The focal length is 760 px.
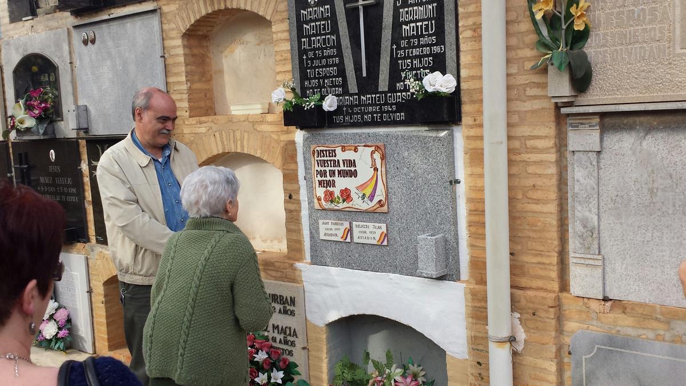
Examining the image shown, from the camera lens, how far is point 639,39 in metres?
3.95

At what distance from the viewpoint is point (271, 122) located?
5.78m

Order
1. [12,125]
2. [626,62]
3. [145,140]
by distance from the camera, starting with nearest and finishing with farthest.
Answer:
[626,62] → [145,140] → [12,125]

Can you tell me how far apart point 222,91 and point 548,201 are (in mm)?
3328

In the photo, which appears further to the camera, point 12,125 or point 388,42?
point 12,125

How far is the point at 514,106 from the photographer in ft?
14.5

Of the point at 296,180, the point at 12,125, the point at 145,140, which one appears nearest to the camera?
the point at 145,140

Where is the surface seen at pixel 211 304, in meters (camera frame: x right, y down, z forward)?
(-0.60, 0.51, 3.47)

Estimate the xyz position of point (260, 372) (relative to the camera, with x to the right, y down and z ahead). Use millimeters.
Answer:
(-616, 1339, 5652)

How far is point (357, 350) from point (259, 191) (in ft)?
5.28

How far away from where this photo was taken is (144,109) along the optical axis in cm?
470

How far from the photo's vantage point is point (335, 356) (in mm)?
5766

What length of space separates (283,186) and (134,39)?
201cm

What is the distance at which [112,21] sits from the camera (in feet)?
22.6

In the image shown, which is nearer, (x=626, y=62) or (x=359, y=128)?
(x=626, y=62)

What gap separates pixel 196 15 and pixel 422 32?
2282 millimetres

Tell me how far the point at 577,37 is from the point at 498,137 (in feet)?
2.29

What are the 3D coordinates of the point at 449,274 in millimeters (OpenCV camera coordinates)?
(686, 528, 4898)

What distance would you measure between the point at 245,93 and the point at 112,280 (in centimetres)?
256

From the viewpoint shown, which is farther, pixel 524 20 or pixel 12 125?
pixel 12 125

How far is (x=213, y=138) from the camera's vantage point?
621 cm

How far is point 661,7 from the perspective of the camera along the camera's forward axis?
3.86m

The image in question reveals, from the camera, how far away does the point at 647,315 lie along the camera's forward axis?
13.6ft
